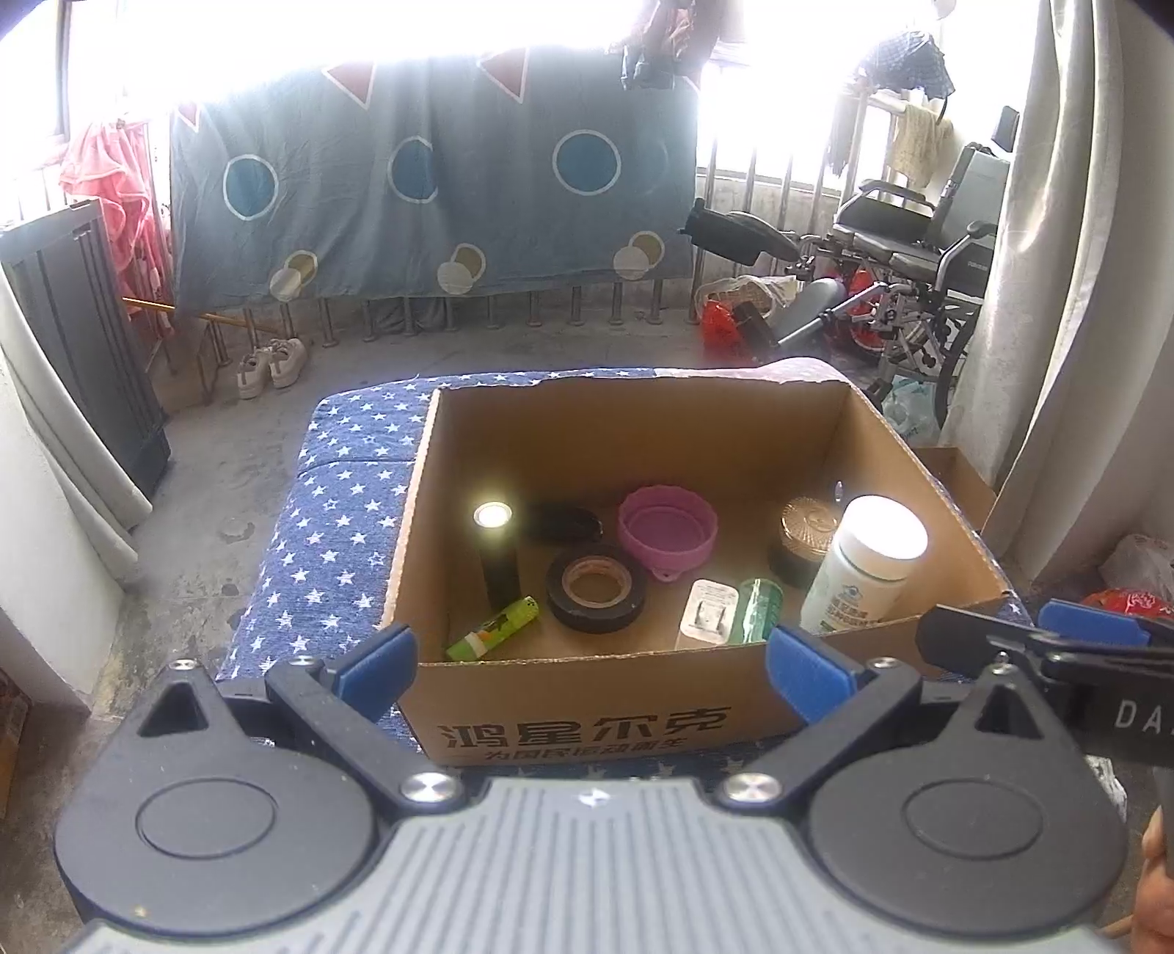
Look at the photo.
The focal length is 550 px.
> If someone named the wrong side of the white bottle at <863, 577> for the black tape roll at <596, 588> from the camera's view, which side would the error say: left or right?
right
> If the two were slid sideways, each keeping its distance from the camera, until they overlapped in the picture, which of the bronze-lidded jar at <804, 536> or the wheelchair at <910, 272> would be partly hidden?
the wheelchair
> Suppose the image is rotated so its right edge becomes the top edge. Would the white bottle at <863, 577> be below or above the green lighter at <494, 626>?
above
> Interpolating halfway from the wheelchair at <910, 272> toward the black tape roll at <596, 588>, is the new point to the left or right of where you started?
left
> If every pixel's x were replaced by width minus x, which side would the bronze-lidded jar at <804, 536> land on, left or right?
left
